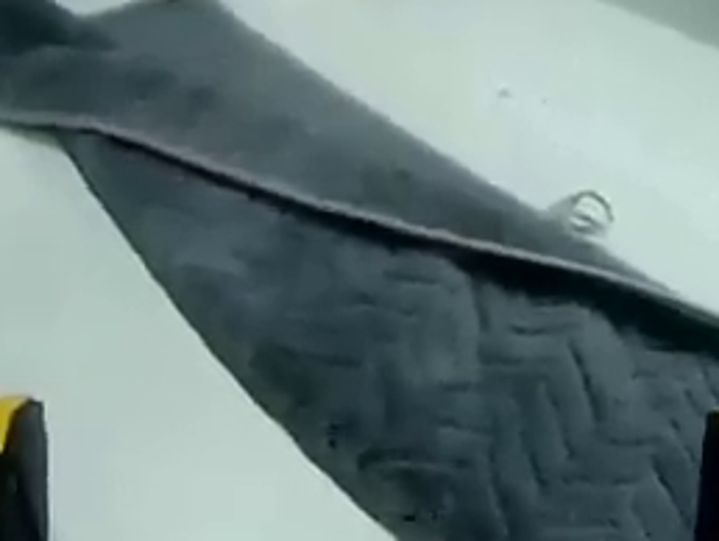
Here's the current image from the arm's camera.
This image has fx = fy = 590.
What's the distance to the point at (x=291, y=492) from the camera position (metres)? Reply in plain English. Answer: From the viewpoint of this photo, the point at (x=291, y=492) is 0.163 meters away.
How far back from the lens is the point at (x=667, y=355) (metres)? Reply in plain English. Answer: The point at (x=667, y=355) lies at roughly 0.222 meters from the camera.
Which lies at a shorter distance from the camera: the point at (x=26, y=450) or the point at (x=121, y=207)? Reply in plain English. Answer: Between the point at (x=26, y=450) and the point at (x=121, y=207), the one closer to the camera is the point at (x=26, y=450).
between the point at (x=243, y=400) and the point at (x=391, y=260) which is further from camera
Reply in plain English. Answer: Measured from the camera, the farther of the point at (x=243, y=400) and the point at (x=391, y=260) is the point at (x=391, y=260).
How far would I have to move to get from the point at (x=291, y=492) to the point at (x=667, y=355) in a straight line (metres)? Reply in plain English. Answer: distance from the point at (x=291, y=492) to the point at (x=667, y=355) is roughly 0.159 meters
Quick one: depth of the point at (x=355, y=43) (metres)? Reply in plain English. Answer: From the lens, the point at (x=355, y=43) is about 0.458 meters away.
Give an estimate of the distance between the point at (x=391, y=260) and the point at (x=121, y=207). Answer in metres. Reply in plain English. Answer: The Euclidean distance from the point at (x=391, y=260) to the point at (x=121, y=207) measures 0.118 meters.
